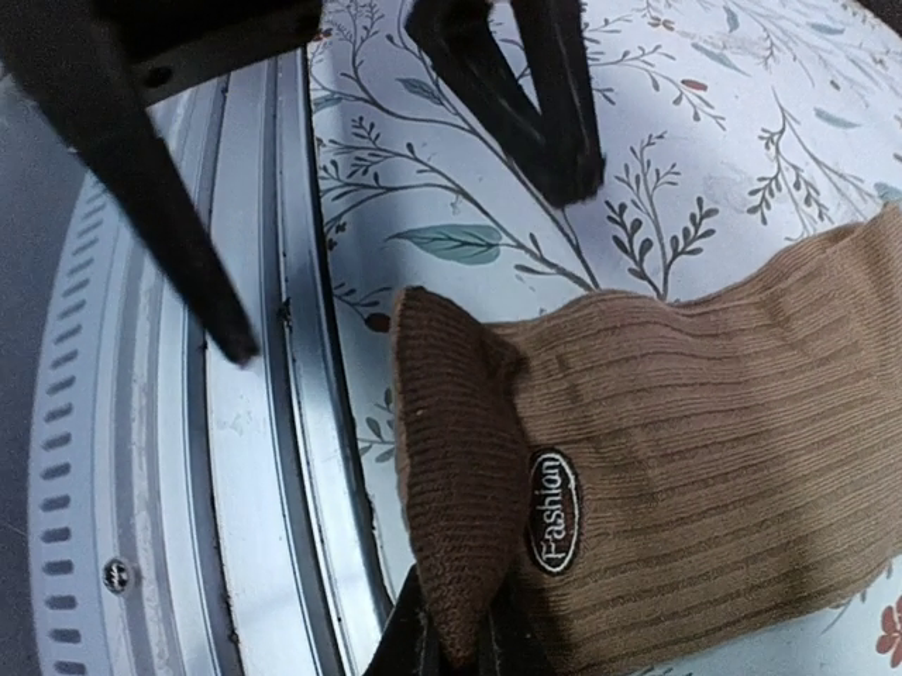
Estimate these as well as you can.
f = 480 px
TCP vertical move in camera frame for the oval brown badge at (553, 534)	up
fingertip-to-fabric at (699, 457) displacement (cm; positive means right and down and forward)	(+5.3, -2.2, +1.2)
fingertip-to-oval brown badge at (553, 534) lateral offset (cm; use signs: + is right)	+1.9
